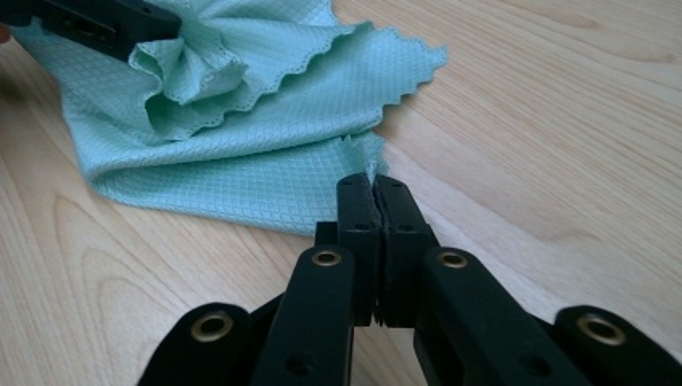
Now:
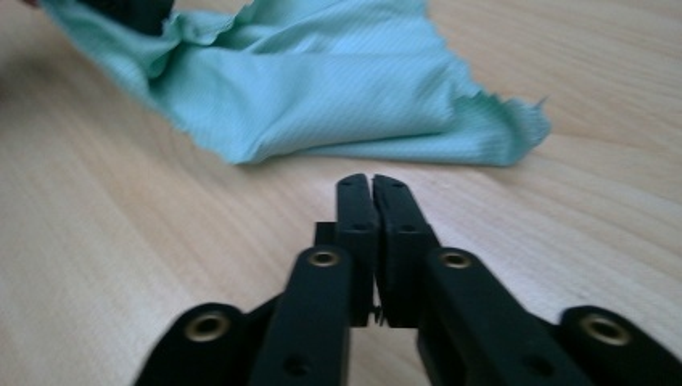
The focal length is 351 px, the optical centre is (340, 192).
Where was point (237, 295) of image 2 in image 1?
out of view
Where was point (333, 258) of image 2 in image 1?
on the gripper
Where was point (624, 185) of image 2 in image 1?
out of view
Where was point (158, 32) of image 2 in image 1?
moved
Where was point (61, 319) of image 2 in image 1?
out of view
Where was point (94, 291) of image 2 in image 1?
out of view
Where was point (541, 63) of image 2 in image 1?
out of view
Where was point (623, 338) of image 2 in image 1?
on the gripper
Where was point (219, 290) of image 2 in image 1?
out of view
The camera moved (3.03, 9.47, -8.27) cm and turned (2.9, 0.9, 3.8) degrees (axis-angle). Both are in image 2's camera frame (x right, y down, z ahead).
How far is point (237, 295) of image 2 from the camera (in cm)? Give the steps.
Match in image 1: out of view, so can't triangulate
Depth by eye: about 14.0 cm
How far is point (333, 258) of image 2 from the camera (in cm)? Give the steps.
Match in image 1: it moves with the camera, so can't triangulate
Depth by eye: about 7.0 cm
